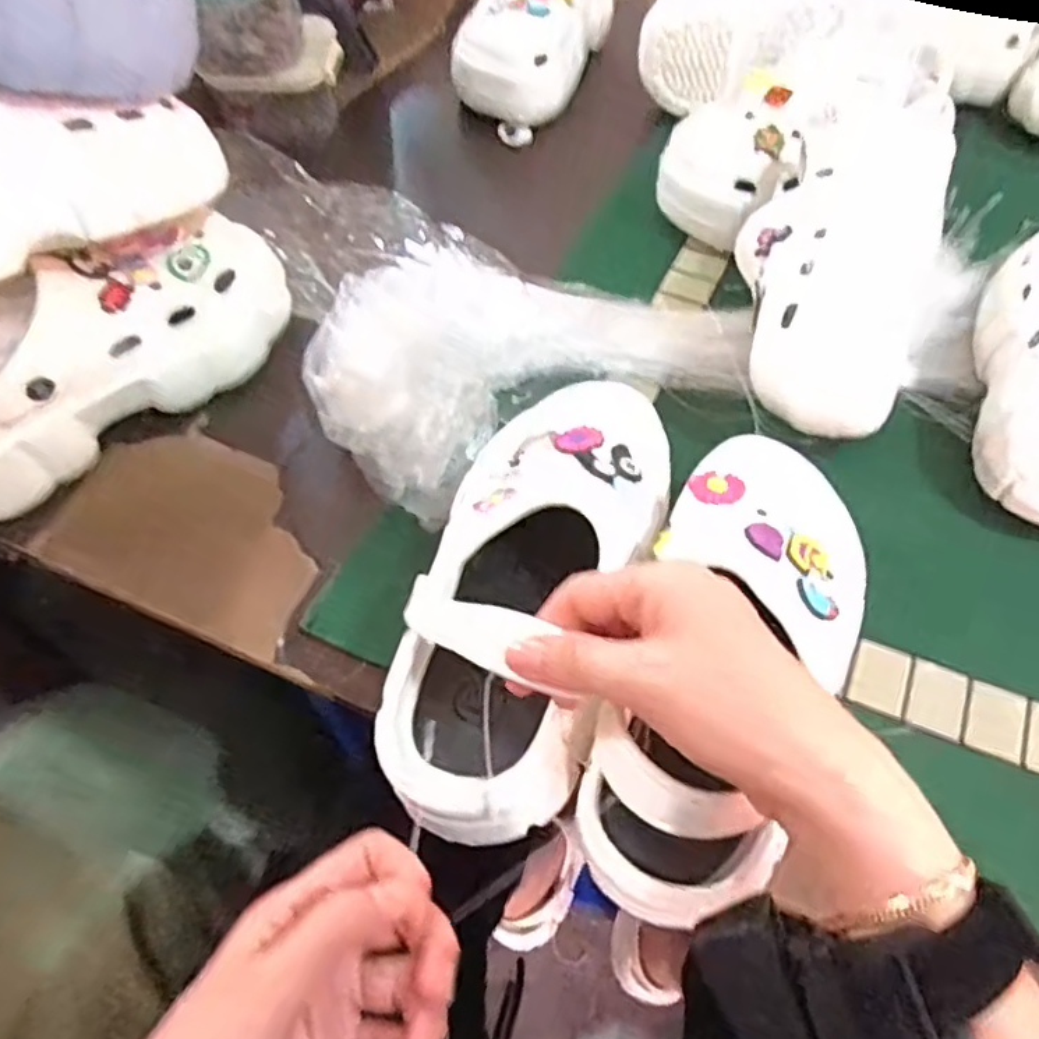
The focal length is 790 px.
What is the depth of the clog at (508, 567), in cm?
38.8
